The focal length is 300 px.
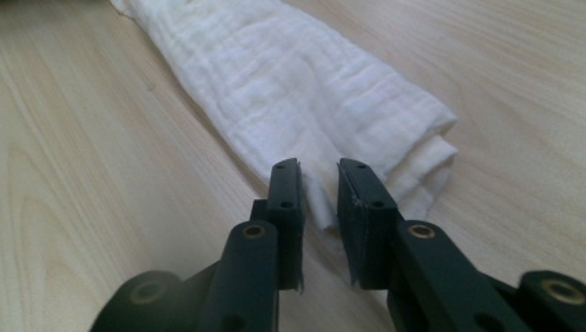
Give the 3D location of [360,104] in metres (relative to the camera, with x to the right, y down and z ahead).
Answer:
(0.024, -0.022, 0.106)

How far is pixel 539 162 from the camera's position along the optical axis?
0.11 metres

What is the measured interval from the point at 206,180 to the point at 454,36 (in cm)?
14.3

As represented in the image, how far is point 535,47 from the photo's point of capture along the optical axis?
0.463ft

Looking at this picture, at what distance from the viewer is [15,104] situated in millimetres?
185

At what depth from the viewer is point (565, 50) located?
138 millimetres

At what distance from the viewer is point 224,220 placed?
12.3cm

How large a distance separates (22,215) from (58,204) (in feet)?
0.06

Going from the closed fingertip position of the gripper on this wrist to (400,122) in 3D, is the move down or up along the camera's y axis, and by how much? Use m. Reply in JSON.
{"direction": "up", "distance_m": 0.021}

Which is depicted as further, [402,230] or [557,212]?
[557,212]

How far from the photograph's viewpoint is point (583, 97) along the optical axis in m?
0.12

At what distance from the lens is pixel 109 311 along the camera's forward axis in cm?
5.1

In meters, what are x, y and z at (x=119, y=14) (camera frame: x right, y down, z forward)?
(-0.126, -0.110, 0.217)

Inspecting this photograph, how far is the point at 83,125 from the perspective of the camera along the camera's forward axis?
16.6 cm

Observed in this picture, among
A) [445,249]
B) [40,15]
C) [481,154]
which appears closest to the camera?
[445,249]

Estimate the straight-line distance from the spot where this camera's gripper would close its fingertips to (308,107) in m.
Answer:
0.03

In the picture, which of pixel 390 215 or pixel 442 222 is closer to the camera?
pixel 390 215

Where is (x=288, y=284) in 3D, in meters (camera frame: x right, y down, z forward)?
(-0.001, 0.029, 0.074)

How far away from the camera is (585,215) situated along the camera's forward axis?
0.10 metres

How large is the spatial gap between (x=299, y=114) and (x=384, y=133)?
0.04 meters

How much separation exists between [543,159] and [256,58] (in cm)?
12.7

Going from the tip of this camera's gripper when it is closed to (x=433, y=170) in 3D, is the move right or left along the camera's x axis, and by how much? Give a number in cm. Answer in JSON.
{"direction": "right", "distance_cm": 3.6}

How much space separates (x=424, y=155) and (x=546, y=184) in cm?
5.4

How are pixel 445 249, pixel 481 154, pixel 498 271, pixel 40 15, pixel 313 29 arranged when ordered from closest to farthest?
pixel 445 249 → pixel 498 271 → pixel 481 154 → pixel 313 29 → pixel 40 15

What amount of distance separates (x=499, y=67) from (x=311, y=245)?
0.12 meters

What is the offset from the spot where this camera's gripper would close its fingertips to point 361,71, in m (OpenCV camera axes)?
(0.018, -0.044, 0.005)
